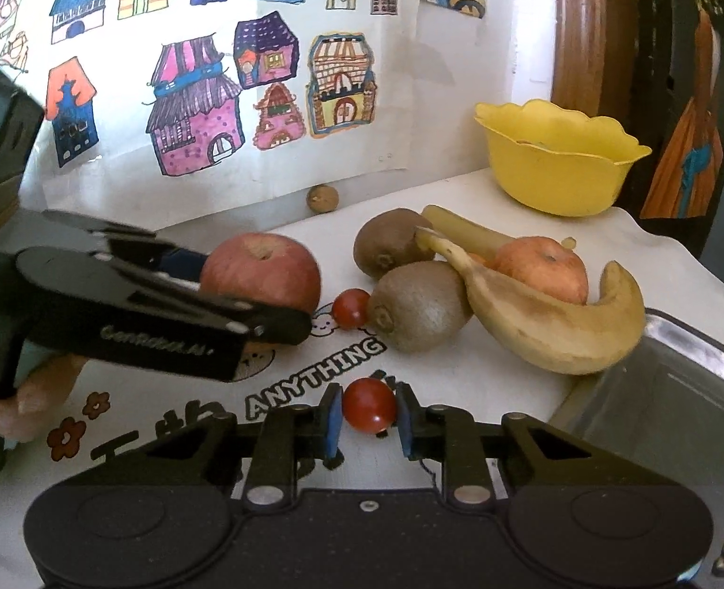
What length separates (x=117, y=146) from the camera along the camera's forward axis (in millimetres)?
203

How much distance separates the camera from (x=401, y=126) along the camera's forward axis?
1.192 feet

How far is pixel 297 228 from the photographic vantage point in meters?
0.32

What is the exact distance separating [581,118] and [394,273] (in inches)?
16.50

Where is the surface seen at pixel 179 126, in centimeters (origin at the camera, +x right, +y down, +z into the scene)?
(-14.3, -13.3, 22.7)

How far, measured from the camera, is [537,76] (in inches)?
16.13

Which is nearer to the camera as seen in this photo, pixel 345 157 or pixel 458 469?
pixel 458 469

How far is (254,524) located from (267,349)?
0.533ft

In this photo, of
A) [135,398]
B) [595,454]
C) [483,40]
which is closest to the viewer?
[595,454]

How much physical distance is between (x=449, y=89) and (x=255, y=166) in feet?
0.88

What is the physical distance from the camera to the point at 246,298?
0.15 metres

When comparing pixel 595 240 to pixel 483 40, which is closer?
pixel 595 240

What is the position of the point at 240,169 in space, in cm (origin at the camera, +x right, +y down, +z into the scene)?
(-10.2, -10.6, 27.3)

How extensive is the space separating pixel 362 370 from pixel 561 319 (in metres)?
0.11

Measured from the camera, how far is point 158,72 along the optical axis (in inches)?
7.63

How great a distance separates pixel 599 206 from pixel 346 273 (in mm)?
297

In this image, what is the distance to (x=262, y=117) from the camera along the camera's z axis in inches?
10.27

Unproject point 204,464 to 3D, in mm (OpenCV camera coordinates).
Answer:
(-33, 35, 62)

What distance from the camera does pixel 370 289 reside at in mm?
249

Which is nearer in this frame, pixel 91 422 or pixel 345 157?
pixel 91 422

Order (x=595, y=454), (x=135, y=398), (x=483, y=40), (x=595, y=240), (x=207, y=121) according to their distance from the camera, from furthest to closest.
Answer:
(x=483, y=40) → (x=595, y=240) → (x=207, y=121) → (x=135, y=398) → (x=595, y=454)

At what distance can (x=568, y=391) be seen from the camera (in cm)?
16.6

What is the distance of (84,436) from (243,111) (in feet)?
0.85
